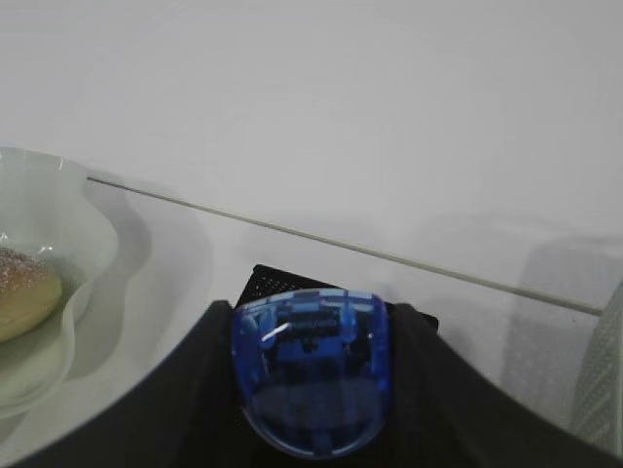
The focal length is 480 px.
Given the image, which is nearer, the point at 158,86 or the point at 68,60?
the point at 158,86

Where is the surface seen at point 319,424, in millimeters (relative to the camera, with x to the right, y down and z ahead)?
(1, 48, 111)

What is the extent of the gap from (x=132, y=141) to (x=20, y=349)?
18.4cm

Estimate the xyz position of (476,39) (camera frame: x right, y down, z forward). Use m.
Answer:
(0.152, -0.164, 0.448)

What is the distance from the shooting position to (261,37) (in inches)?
18.85

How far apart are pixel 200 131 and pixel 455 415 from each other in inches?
14.39

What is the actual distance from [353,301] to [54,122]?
16.16 inches

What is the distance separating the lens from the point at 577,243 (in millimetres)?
307

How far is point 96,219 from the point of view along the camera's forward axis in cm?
28.8

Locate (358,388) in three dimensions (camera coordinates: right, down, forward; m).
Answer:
(0.010, 0.039, 0.108)

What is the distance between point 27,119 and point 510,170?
1.351 feet

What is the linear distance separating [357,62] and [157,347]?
301 millimetres

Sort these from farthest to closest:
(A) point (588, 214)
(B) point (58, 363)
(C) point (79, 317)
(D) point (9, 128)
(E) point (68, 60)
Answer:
(E) point (68, 60) > (D) point (9, 128) > (A) point (588, 214) > (C) point (79, 317) > (B) point (58, 363)

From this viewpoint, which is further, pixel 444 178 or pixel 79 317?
pixel 444 178

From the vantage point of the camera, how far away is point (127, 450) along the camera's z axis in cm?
6.3

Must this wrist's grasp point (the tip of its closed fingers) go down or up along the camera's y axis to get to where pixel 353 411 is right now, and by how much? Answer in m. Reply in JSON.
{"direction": "down", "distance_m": 0.020}

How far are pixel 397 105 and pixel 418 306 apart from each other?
18.7 centimetres

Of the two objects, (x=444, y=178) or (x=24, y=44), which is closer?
(x=444, y=178)

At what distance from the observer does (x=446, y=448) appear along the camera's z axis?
71mm

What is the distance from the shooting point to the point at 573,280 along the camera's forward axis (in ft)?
0.95

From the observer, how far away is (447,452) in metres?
0.07

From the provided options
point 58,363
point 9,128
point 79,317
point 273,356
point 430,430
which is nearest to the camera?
point 430,430

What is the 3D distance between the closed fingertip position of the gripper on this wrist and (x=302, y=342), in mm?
15

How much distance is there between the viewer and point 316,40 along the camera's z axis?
1.538ft

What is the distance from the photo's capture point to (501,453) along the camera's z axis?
6.1 centimetres

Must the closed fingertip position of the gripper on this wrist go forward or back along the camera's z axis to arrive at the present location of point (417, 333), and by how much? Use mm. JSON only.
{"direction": "back", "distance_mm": 24}

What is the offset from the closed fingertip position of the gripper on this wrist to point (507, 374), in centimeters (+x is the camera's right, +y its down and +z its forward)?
(10.4, 5.9, 13.4)
